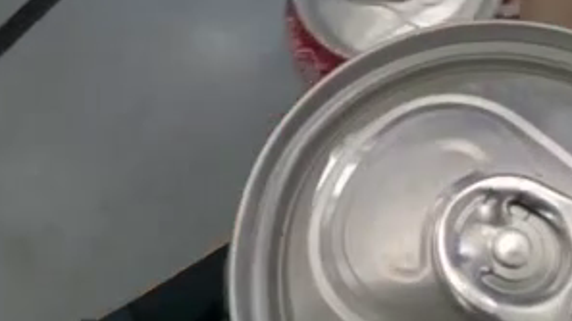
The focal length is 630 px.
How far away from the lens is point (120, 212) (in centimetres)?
137.5

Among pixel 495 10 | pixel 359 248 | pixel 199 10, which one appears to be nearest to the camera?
pixel 359 248

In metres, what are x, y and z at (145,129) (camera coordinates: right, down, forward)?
(-0.303, -0.068, 1.437)

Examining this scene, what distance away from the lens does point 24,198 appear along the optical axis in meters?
1.442

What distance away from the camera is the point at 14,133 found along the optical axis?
1.519 meters

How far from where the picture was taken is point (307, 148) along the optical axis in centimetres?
8.1

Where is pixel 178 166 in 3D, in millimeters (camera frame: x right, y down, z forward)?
(-224, 12, 1384)

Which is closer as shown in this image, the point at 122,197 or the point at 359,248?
the point at 359,248

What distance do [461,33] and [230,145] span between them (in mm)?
1296

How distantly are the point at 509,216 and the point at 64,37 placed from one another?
1.647 m

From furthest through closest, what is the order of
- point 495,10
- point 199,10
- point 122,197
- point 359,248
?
point 199,10 → point 122,197 → point 495,10 → point 359,248

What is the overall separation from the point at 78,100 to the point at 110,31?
0.189m

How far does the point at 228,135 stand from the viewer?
1383 millimetres

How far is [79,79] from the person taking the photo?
5.029ft

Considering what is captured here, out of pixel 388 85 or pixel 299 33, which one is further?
pixel 299 33

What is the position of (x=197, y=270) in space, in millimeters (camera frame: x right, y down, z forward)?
(-12, 15, 90)

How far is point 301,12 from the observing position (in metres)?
0.161

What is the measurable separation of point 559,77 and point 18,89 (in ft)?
5.360

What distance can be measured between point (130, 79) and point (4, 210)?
0.387 m

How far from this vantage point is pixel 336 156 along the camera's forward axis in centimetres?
7.9

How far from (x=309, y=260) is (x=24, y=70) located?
1643 millimetres

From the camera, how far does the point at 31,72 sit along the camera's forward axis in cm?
157.5
